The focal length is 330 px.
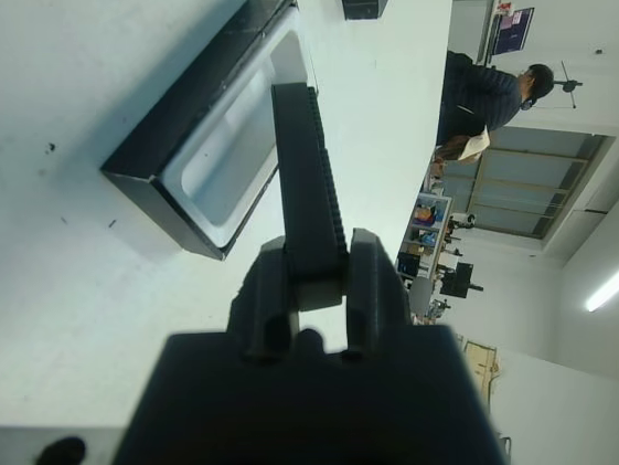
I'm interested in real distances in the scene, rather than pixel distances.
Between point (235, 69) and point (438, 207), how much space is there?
566.6cm

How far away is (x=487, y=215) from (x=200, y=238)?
6.360 m

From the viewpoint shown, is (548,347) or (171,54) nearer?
(171,54)

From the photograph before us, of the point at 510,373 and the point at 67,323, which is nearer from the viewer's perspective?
the point at 67,323

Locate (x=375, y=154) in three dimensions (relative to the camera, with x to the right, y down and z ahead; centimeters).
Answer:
(8.1, -9.6, 40.7)

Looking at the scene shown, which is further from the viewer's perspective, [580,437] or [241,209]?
[580,437]

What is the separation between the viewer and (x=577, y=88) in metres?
3.895

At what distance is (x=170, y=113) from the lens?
11.8cm

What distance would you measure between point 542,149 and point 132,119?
19.059 ft

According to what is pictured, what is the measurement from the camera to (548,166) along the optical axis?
187.84 inches

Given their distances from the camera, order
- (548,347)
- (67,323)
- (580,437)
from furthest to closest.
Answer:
(548,347) > (580,437) > (67,323)

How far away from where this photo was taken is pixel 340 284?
0.102 m

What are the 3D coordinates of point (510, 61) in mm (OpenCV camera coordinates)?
(2444, -2079, 4039)

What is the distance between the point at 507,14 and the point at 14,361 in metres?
4.585

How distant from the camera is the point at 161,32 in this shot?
0.121m

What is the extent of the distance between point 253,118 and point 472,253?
6.054m

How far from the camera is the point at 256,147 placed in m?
0.158

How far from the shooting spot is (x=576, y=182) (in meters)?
4.720

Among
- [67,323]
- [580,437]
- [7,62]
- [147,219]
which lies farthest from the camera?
[580,437]

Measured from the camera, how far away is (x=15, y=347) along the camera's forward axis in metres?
0.095

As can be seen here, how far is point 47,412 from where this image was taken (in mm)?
106

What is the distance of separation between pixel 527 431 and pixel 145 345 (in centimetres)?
447.7

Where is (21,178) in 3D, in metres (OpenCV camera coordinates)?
(-0.078, -0.015, 0.091)
